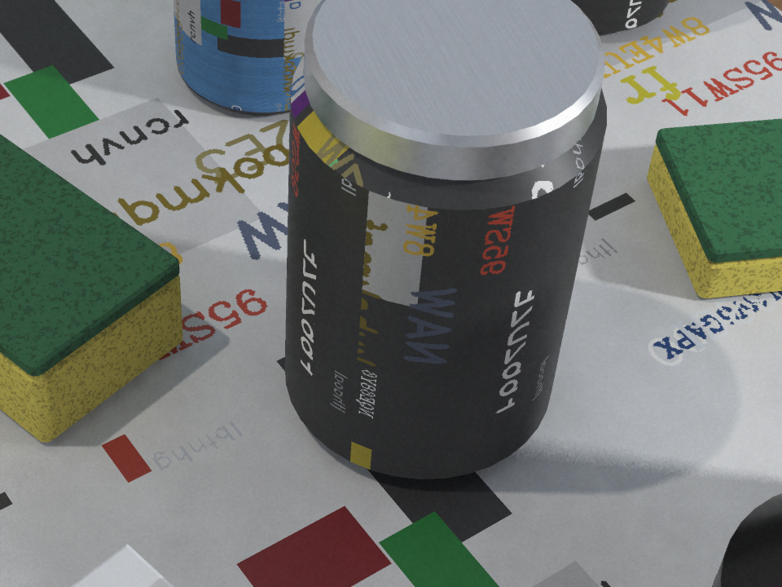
Operator: Pick the nearer of the jar at (x=437, y=223) and pixel (x=486, y=490).
Robot: jar at (x=437, y=223)
Operator: Estimate depth: pixel (x=107, y=445). Give it in millimetres. Number only.
Robot: 499
Operator: the depth at pixel (x=103, y=194)? Give it in millimetres. Number only.
Robot: 574
Operator: Tell me how far into the scene pixel (x=636, y=6) sits, measured from the camera. Give it in millimetres. Number only.
Robot: 641
Operator: depth from camera for pixel (x=779, y=515)
Give it in millimetres. Number only.
Robot: 358
